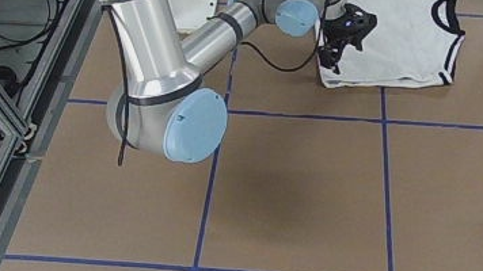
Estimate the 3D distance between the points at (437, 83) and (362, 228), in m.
0.46
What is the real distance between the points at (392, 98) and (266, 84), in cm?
32.6
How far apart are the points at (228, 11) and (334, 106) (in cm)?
38.0
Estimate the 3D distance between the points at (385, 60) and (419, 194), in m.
0.38
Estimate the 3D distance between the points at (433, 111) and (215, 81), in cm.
56.3
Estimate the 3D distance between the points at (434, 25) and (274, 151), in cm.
61.9
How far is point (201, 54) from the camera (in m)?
0.95
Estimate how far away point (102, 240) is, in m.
1.06
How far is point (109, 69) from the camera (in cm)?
132.7
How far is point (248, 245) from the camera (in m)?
1.05
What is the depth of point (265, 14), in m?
1.05
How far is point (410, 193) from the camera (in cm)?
112.1
